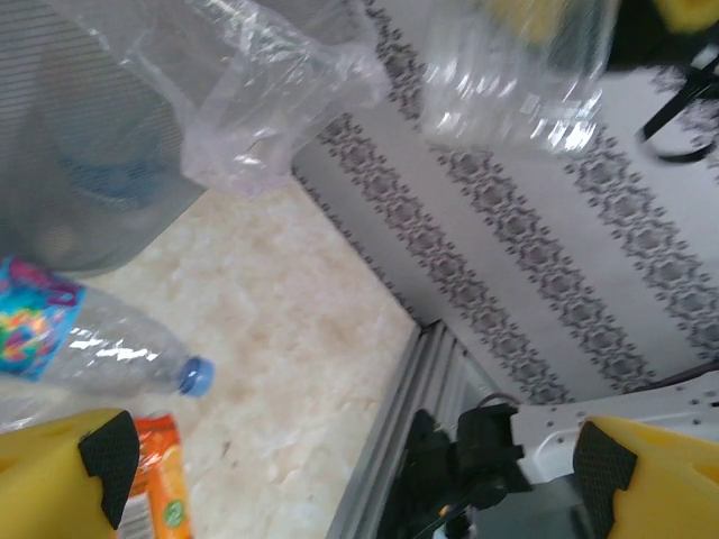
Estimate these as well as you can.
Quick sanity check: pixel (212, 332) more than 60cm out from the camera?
No
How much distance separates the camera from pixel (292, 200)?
Looks like 64.9cm.
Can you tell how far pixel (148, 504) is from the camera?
Roughly 26.5cm.
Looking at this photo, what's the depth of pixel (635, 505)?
7.6cm, roughly.
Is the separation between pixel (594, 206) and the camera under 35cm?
No
